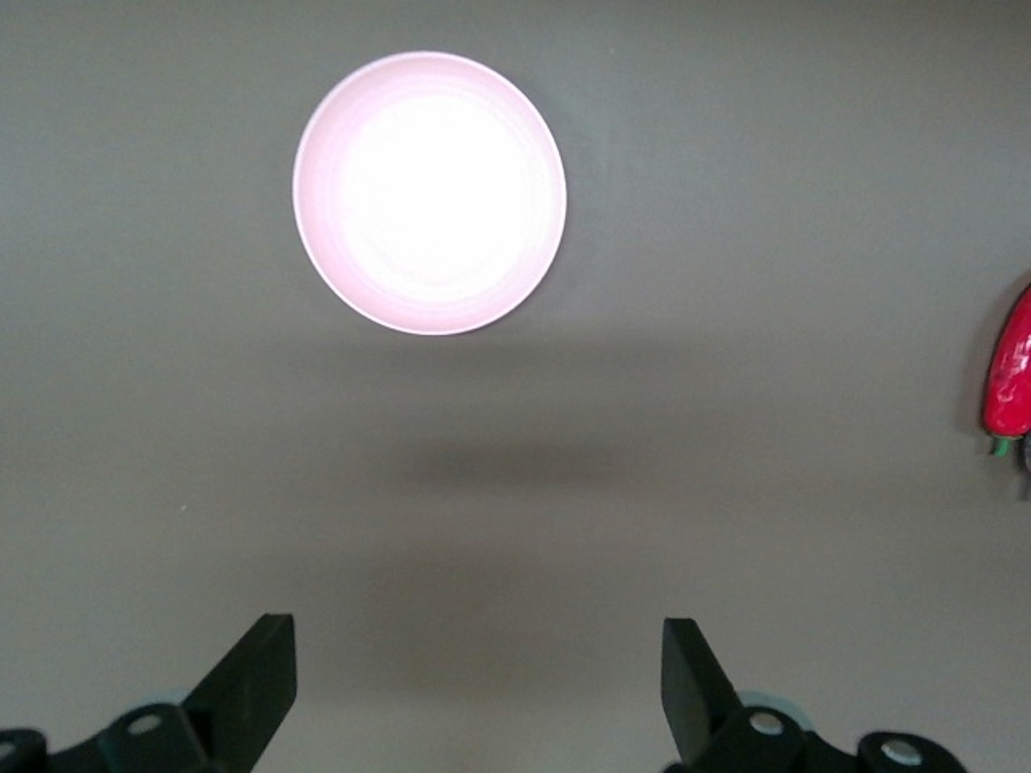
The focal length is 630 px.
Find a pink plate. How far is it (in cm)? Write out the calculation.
Position in the image: (430, 181)
Endpoints: (429, 52), (429, 334)
Apparent size = 334 - 52 = 282 px
Physical size ≈ 20.0 cm
Distance = focal length * physical size / apparent size = 630 * 20.0 / 282 = 44.7 cm
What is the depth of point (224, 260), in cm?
48.4
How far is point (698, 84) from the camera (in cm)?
45.7
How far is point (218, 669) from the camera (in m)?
0.12
